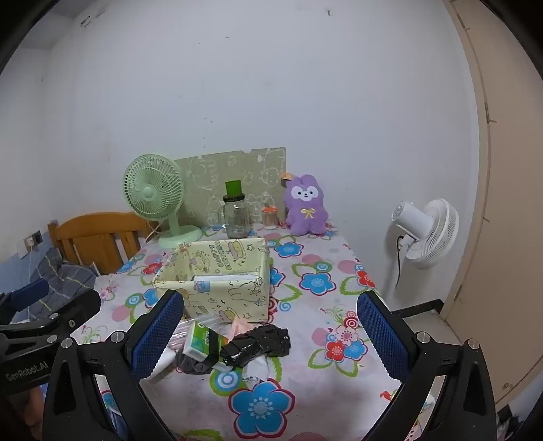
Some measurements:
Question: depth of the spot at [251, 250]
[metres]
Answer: 0.446

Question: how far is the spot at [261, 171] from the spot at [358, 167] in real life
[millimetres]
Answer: 376

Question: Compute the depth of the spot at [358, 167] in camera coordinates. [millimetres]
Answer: 731

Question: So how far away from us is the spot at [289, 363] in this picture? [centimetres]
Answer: 26.2

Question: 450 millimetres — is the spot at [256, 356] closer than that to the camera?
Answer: Yep

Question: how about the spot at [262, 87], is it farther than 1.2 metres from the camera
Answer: Nope

